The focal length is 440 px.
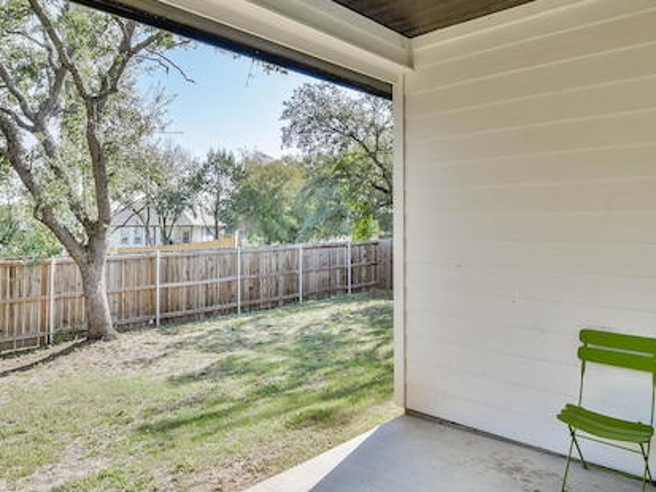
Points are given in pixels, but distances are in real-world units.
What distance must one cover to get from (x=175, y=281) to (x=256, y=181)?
580cm

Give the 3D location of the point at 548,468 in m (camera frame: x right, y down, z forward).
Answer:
(1.21, 1.22, 2.46)

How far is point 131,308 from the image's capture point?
19.0 ft

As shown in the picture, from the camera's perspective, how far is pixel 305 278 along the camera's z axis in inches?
314

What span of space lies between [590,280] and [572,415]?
0.73 m

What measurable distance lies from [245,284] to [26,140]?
362 centimetres

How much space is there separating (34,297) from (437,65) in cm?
469

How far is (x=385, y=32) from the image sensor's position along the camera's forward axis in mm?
2906

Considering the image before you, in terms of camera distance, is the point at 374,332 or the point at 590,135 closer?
the point at 590,135

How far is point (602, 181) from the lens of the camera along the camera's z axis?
2.37m

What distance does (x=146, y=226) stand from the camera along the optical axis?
26.6ft

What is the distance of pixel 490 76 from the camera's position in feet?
9.04

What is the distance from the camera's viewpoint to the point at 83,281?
519 centimetres

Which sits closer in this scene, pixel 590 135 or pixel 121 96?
pixel 590 135

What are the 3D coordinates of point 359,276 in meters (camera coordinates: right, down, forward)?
(0.64, 0.61, 8.91)

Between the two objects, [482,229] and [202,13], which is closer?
[202,13]

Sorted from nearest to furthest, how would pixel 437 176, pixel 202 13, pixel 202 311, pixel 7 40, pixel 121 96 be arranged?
pixel 202 13 → pixel 437 176 → pixel 7 40 → pixel 121 96 → pixel 202 311

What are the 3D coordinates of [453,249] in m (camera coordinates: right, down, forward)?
(0.86, 0.02, 3.00)

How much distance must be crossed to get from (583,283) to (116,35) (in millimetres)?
5127

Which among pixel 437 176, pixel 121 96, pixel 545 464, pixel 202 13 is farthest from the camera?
pixel 121 96

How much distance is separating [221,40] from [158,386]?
313 centimetres

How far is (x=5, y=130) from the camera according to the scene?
4.26 m

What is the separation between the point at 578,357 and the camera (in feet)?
7.93
